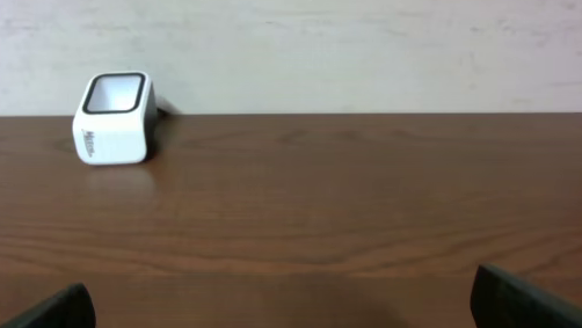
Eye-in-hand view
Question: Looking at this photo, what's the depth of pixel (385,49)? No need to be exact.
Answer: 563mm

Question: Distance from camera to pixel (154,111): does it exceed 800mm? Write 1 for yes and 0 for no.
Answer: 0

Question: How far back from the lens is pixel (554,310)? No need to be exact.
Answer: 71mm

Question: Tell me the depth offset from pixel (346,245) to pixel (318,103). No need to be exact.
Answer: 254mm

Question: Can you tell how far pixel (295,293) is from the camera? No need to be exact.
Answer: 298mm

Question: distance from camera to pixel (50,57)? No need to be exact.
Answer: 557mm

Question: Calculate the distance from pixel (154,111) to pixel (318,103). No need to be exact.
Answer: 249mm

